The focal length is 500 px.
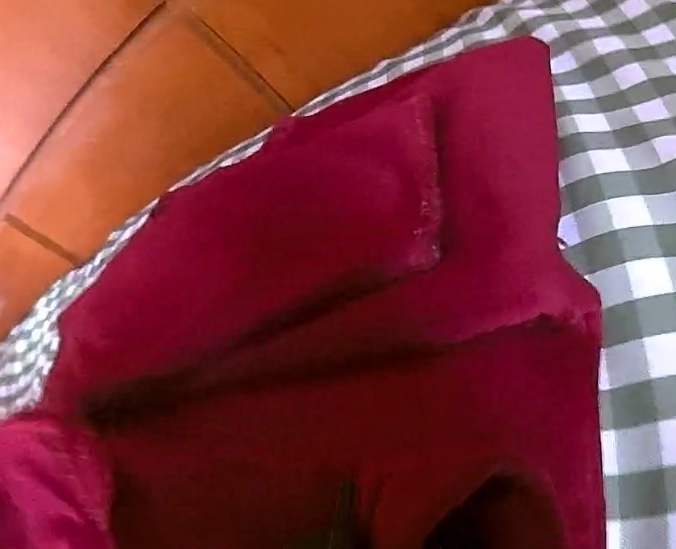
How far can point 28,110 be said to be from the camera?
46.7cm

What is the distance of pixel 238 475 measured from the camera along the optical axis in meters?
0.174

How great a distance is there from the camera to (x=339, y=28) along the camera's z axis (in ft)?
1.335

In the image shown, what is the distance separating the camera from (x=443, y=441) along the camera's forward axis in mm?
139

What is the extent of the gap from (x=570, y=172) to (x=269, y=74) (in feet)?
1.098

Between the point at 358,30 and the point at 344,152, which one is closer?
the point at 344,152

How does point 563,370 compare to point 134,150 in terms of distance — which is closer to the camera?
point 563,370

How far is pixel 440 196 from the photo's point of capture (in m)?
0.194

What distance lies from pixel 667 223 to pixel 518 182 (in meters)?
0.059

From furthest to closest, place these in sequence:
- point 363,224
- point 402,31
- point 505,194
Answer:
point 402,31 > point 363,224 > point 505,194

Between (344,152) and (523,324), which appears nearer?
(523,324)

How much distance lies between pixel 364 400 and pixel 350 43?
0.358 meters

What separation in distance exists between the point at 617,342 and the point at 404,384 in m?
0.074

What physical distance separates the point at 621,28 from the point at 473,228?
0.562 feet

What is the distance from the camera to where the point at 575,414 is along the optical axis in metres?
0.129

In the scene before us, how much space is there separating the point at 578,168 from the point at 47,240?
0.679m

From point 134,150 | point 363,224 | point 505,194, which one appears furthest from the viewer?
point 134,150

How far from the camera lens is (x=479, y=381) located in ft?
0.476

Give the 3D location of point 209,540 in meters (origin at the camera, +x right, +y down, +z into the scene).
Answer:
(-0.050, 0.097, 0.162)

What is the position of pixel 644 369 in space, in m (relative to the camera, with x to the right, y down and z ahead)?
(0.097, 0.026, 0.134)

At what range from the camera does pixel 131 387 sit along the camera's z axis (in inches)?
9.21

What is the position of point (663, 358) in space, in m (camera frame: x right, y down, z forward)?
(0.103, 0.022, 0.132)

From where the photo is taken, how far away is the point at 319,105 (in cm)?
37.1
